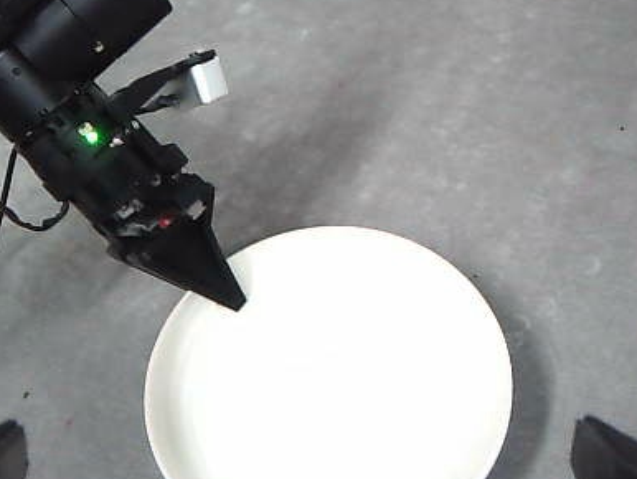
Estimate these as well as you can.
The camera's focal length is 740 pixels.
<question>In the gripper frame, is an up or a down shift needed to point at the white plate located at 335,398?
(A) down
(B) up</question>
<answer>(A) down</answer>
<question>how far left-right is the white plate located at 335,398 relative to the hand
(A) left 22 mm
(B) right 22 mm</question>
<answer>(B) right 22 mm</answer>
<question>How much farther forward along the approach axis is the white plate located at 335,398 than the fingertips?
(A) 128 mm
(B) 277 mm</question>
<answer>(B) 277 mm</answer>
